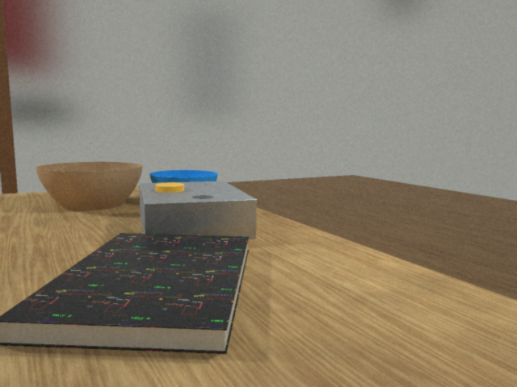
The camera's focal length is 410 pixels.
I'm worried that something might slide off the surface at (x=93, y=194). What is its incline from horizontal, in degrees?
59 deg
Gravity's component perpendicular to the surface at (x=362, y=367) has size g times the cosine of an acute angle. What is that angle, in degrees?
0 deg
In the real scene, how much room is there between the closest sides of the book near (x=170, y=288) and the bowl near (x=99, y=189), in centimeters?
20 centimeters
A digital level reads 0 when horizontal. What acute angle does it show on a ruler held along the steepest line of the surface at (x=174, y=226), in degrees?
90 deg
